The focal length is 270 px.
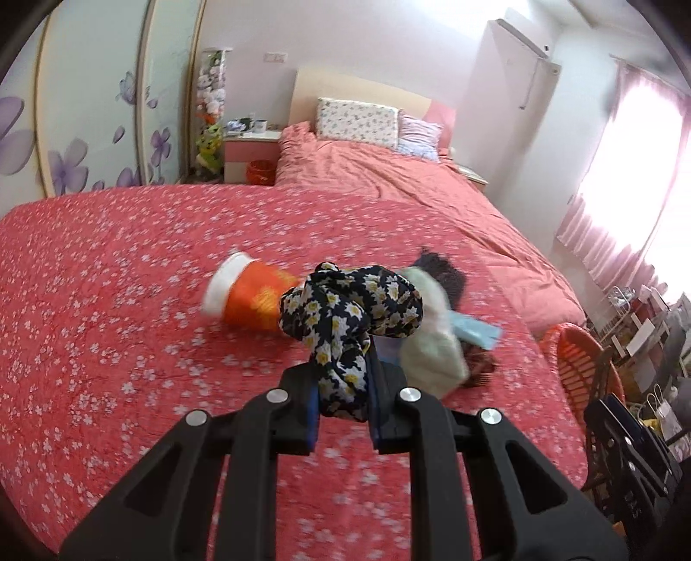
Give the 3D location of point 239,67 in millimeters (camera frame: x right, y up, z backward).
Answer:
(-785, 1604, -1380)

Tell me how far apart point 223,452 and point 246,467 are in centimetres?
2.0

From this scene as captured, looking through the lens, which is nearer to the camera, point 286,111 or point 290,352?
point 290,352

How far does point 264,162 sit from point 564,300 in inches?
76.64

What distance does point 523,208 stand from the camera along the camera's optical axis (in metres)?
2.301

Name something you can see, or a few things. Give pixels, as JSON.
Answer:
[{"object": "red floral bedspread", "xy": [108, 302]}]

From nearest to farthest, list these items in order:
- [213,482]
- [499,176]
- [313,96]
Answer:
[213,482] → [313,96] → [499,176]

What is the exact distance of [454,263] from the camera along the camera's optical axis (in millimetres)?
383

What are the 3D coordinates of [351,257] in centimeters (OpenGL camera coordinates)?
(0.9, 3.2, -33.3)

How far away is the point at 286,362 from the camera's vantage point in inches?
8.18

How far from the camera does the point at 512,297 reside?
77.0 cm

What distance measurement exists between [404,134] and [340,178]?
3.498 ft

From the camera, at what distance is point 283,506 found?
0.124 m

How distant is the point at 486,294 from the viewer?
0.342m

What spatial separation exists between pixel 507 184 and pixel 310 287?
3.220 metres

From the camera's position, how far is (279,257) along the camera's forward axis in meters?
0.302

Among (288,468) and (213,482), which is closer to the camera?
(213,482)

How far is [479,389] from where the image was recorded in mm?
225
